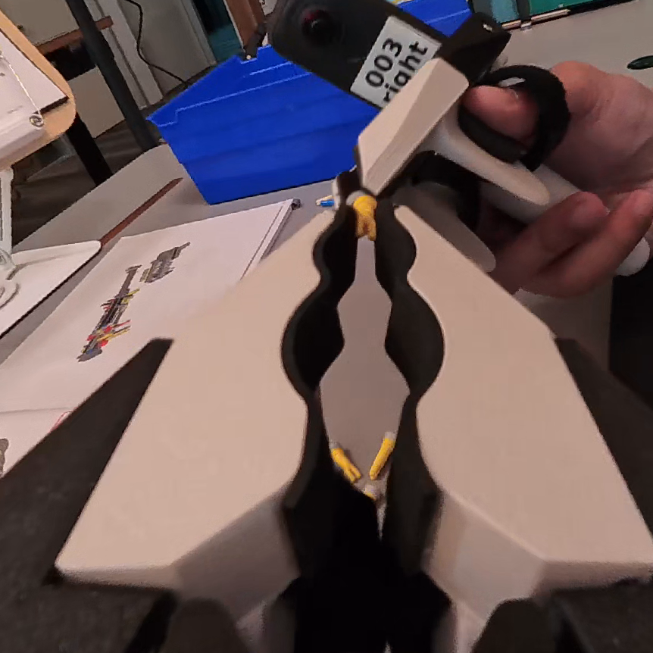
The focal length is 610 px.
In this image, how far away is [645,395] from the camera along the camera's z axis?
8.94 inches

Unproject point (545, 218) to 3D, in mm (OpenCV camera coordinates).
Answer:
(87, -43, 230)

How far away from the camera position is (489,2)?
0.96 meters

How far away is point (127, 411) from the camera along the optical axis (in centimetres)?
8.6

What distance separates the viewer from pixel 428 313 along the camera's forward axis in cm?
10.1

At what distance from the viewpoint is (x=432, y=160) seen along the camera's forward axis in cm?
22.9

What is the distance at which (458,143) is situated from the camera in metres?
0.18

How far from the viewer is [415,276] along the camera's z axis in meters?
0.11

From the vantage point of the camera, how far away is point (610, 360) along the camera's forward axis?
256mm

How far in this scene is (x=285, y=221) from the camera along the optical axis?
52.8cm
